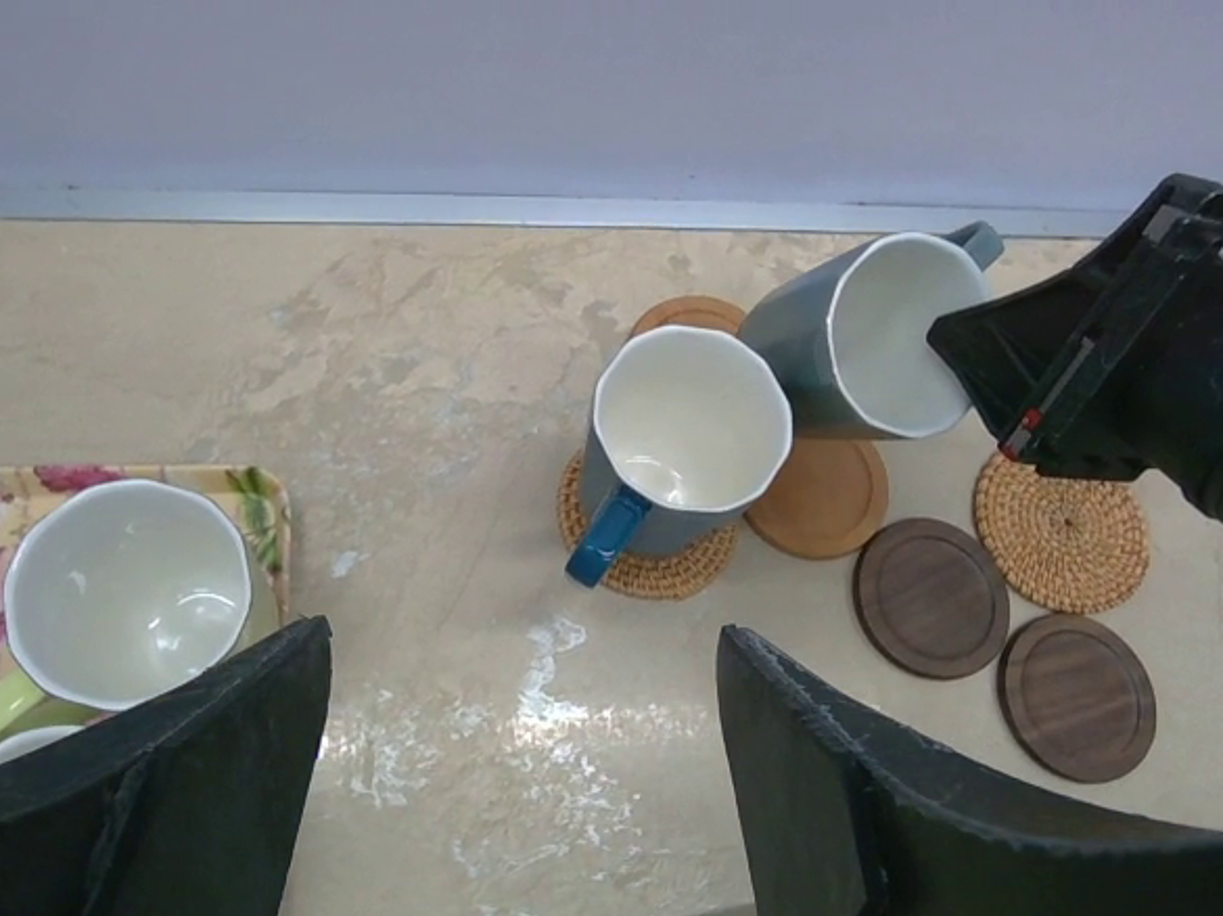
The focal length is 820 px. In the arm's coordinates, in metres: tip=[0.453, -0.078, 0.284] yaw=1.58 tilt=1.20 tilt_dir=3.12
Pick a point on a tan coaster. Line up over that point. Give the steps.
Tan coaster: pixel (676, 576)
Where the gripper would land: (488, 751)
Offset right in the picture: about 0.096 m
Offset up in the picture: about 0.089 m
Picture right, in the arm's axes = (cos(yaw), sin(yaw)) = (cos(1.58), sin(1.58)) = (-0.009, 1.000)
Picture up, in the arm's axes = (-sin(yaw), cos(yaw)) = (-1.000, -0.009)
Move = offset right * picture right + offset up * picture up = 0.096 * (-0.009, 1.000) + 0.089 * (-1.000, -0.009) = (-0.090, 0.095) m
Target = tip + move = (0.453, -0.078) + (-0.090, 0.095) = (0.363, 0.017) m
Length of the move = sqrt((-0.090)^2 + 0.095^2) = 0.131 m
Lined up before the move (within 0.02 m)? 0.131 >= 0.02, so no
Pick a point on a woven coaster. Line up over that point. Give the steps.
Woven coaster: pixel (1067, 542)
Where the gripper would land: (488, 751)
Offset right in the picture: about 0.329 m
Offset up in the picture: about 0.118 m
Picture right, in the arm's axes = (cos(yaw), sin(yaw)) = (cos(1.58), sin(1.58)) = (-0.009, 1.000)
Picture up, in the arm's axes = (-sin(yaw), cos(yaw)) = (-1.000, -0.009)
Move = offset right * picture right + offset up * picture up = 0.329 * (-0.009, 1.000) + 0.118 * (-1.000, -0.009) = (-0.121, 0.328) m
Target = tip + move = (0.453, -0.078) + (-0.121, 0.328) = (0.332, 0.250) m
Length of the move = sqrt((-0.121)^2 + 0.328^2) = 0.350 m
Lined up before the move (within 0.02 m)? 0.350 >= 0.02, so no
